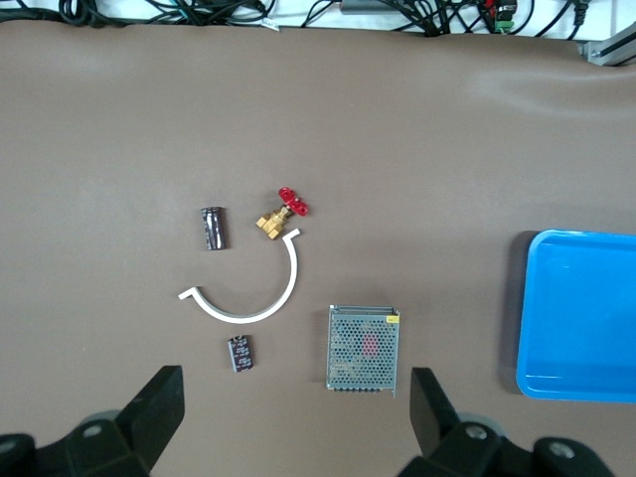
Seen from the gripper's frame, the fingertips reach the red valve at (292, 201) by moving 0.031m left, 0.087m up and 0.392m forward.
To bring the tool in line with the white curved bracket, nudge it left.
The fingertips would draw even with the white curved bracket after a forward move of 0.391m.
